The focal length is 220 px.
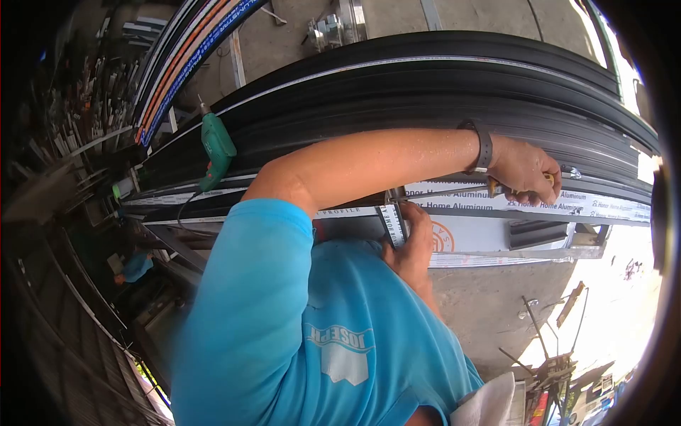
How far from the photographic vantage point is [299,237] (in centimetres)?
18.7

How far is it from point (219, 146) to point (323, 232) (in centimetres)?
39.0

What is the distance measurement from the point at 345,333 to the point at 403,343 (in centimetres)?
7.1

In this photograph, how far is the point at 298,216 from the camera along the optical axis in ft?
0.64

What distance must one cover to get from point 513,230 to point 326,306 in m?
0.45

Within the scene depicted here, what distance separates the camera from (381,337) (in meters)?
0.21

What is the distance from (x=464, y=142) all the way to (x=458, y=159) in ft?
0.07

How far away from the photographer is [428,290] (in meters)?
0.39

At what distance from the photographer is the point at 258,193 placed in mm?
197

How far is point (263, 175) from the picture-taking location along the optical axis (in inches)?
8.31

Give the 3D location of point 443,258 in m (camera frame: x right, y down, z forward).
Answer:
(0.701, 0.257, 1.293)

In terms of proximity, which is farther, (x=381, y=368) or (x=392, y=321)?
(x=392, y=321)

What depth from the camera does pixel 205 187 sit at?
0.58 metres

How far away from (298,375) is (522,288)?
71.84 inches

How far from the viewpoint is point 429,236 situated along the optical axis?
1.096 feet

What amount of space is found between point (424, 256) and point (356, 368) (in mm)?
232

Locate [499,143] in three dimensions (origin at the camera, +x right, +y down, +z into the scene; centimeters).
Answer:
(17.6, -8.2, 17.6)

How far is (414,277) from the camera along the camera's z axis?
0.35 m

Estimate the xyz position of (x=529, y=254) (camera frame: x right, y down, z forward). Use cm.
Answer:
(53.1, 9.7, 41.4)
